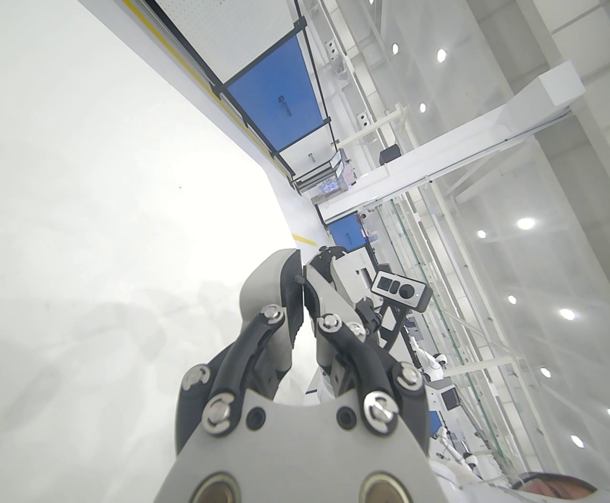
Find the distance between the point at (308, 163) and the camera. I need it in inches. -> 140.6 inches
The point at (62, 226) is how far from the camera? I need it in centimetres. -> 15.2 centimetres
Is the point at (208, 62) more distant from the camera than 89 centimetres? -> yes
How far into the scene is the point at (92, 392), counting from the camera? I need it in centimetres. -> 13.4 centimetres
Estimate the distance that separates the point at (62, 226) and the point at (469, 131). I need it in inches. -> 169.0 inches
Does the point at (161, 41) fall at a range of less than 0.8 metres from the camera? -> no
